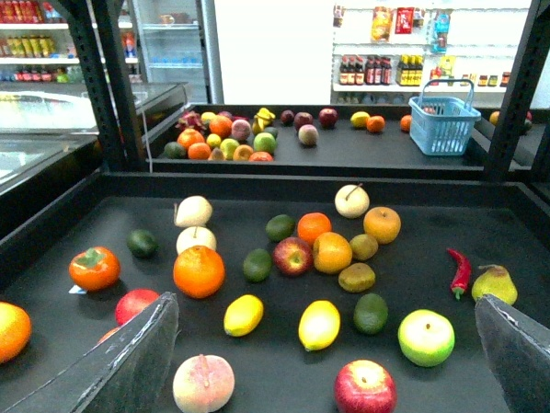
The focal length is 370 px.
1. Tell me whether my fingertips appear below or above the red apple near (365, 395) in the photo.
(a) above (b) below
(a)
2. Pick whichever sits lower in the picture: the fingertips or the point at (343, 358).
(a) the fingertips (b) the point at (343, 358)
(b)
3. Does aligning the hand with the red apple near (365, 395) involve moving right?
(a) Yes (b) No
(a)
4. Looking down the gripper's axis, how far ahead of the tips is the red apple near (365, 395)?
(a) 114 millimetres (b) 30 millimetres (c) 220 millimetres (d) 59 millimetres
(c)
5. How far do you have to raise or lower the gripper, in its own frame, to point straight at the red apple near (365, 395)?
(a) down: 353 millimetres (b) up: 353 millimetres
(a)
